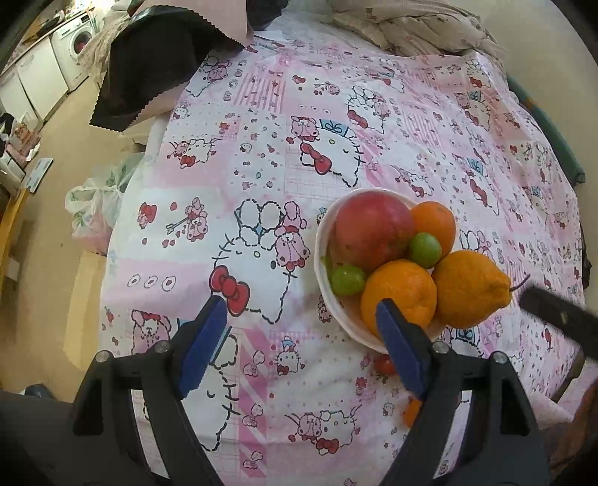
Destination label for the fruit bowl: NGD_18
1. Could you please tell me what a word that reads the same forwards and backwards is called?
Such a word is called a palindrome.
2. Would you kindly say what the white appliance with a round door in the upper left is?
It appears to be a front-loading washing machine.
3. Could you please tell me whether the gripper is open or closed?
The gripper is open.
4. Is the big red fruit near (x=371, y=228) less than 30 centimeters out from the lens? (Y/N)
Y
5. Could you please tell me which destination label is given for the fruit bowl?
The destination label for the fruit bowl is NGD_18.
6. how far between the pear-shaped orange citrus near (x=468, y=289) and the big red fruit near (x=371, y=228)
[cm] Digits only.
11.6
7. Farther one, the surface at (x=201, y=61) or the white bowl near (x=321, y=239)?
surface at (x=201, y=61)
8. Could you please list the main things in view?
Bowl, assorted fruit, patterned sheet, plastic bag, washing machine, gripper jaws
